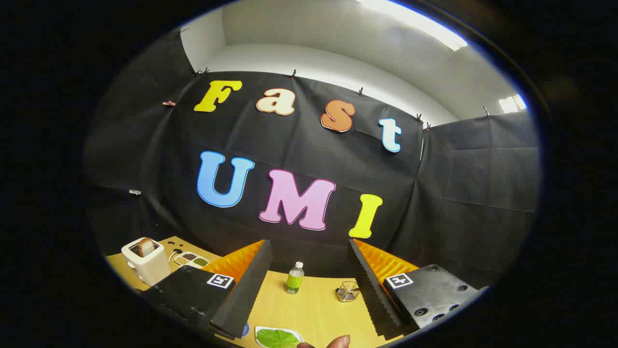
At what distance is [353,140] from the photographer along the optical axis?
2.819 ft

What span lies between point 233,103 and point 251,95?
12.4 cm

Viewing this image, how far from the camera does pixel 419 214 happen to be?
79.6 cm

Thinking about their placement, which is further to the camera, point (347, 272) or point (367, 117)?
point (367, 117)

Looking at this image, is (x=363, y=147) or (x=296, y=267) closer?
(x=296, y=267)

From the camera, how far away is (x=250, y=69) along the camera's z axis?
2.788 ft

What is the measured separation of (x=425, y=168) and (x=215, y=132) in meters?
1.335

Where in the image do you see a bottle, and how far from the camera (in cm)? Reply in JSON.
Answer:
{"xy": [294, 278], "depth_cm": 50.4}

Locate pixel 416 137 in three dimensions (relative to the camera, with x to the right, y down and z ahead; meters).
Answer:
(0.747, -0.352, 0.936)

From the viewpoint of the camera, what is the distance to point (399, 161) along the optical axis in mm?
898

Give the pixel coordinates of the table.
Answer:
(318, 309)

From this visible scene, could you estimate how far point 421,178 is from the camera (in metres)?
0.876

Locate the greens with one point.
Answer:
(277,338)

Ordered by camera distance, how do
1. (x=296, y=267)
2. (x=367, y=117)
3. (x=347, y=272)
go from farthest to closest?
(x=367, y=117)
(x=347, y=272)
(x=296, y=267)

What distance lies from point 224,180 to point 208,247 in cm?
48.2

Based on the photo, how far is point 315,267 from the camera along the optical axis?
0.776 metres

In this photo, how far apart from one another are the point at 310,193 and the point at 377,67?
150.9 centimetres

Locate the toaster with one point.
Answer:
(146, 263)

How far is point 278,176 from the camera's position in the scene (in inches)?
30.70

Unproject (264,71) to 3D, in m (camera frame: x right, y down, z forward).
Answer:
(-0.358, -0.915, 0.857)

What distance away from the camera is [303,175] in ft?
2.631

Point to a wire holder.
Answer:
(347,291)
